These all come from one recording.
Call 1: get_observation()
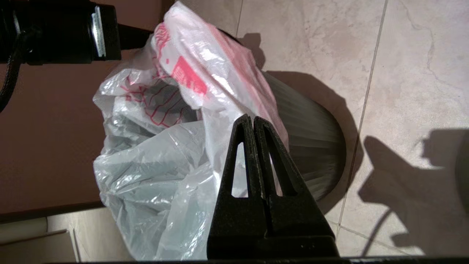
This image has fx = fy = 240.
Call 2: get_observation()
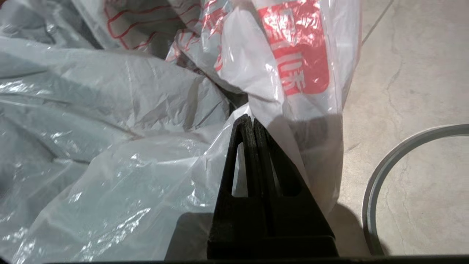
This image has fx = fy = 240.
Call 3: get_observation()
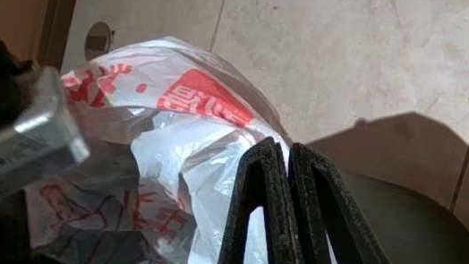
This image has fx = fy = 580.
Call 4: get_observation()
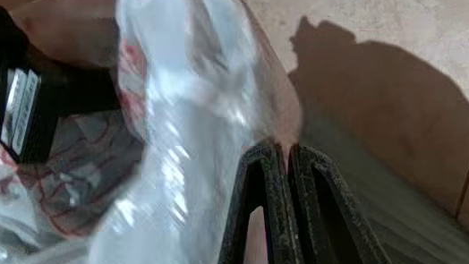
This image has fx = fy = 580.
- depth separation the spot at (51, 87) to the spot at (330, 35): 26.2 centimeters
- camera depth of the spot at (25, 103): 29.1 centimeters
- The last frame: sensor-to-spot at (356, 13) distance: 53.3 centimeters
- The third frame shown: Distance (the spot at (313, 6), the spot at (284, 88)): 8.1 centimeters
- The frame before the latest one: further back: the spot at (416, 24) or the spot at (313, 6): the spot at (313, 6)
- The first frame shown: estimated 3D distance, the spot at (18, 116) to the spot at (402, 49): 76.5 centimeters
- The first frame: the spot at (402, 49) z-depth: 33.4 centimeters
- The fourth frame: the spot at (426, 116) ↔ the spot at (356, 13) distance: 12.2 centimeters
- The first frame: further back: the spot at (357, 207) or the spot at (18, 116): the spot at (18, 116)
